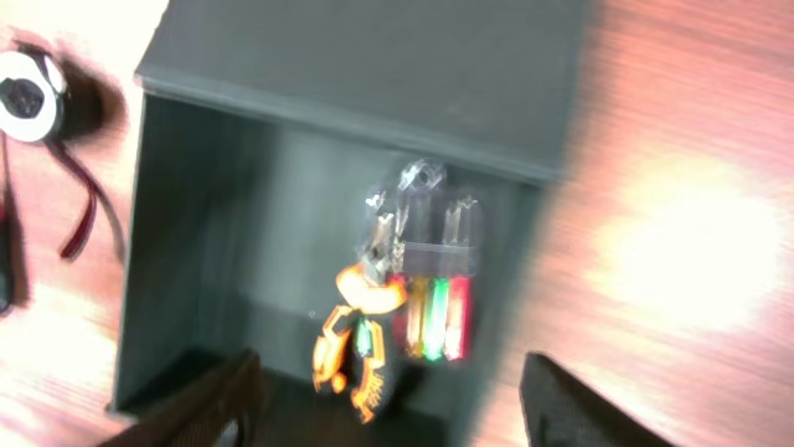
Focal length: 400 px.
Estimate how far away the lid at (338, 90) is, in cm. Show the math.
True size ≈ 19.9 cm
Endpoints: (148, 90), (573, 90)
Apparent size = 573 - 148 = 425 px
Distance = focal length × true size / apparent size = 400 × 19.9 / 425 = 18.7 cm
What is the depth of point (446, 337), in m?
0.26
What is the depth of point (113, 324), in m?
0.30
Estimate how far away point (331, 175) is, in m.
0.26
